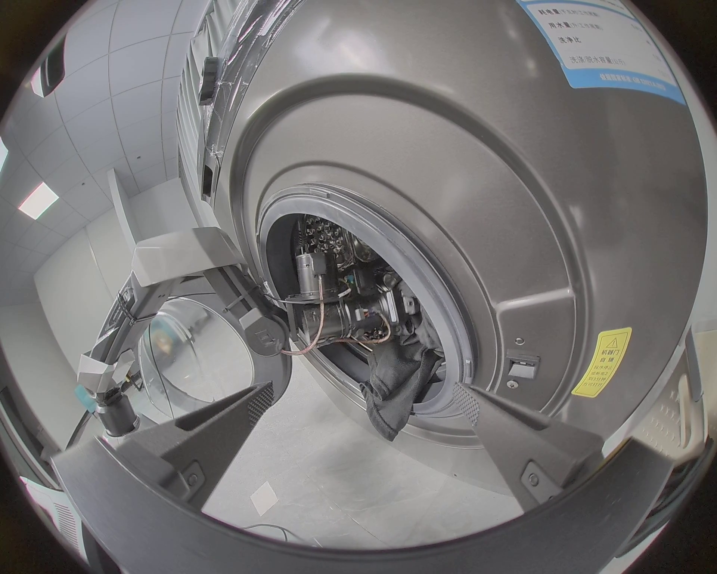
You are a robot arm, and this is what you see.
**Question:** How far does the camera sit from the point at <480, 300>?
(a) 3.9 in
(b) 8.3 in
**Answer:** a

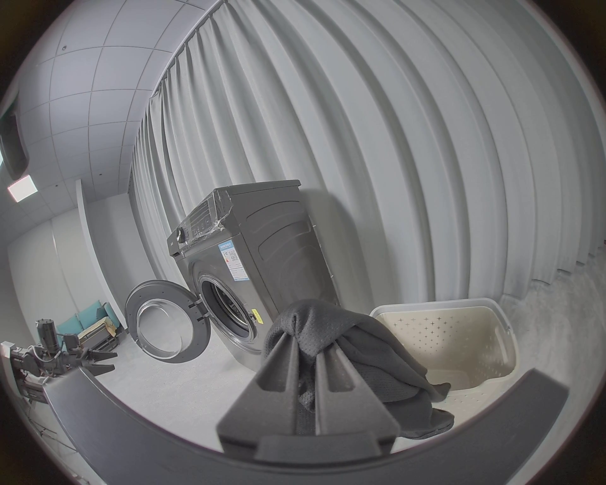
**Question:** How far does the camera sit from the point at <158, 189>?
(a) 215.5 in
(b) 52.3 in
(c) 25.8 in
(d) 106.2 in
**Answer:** b

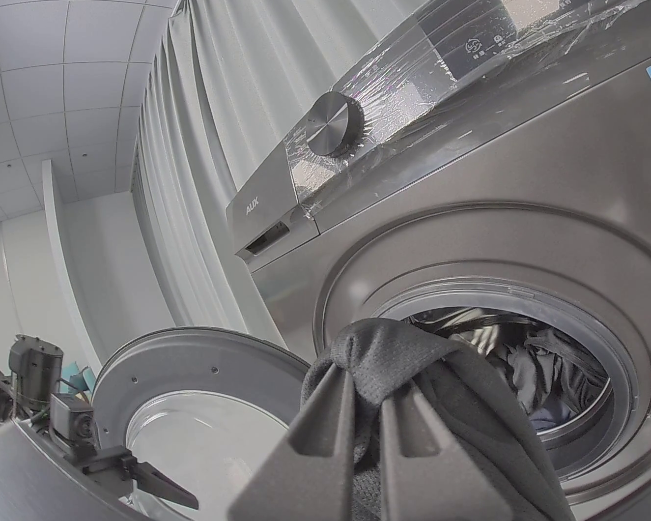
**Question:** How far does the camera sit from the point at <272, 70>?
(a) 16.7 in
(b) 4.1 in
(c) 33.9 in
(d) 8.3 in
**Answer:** c

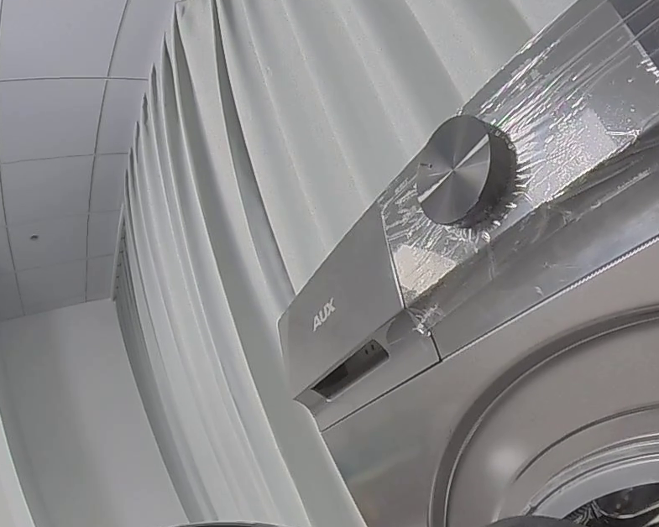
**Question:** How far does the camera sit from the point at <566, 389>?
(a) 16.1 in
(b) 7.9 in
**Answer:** b

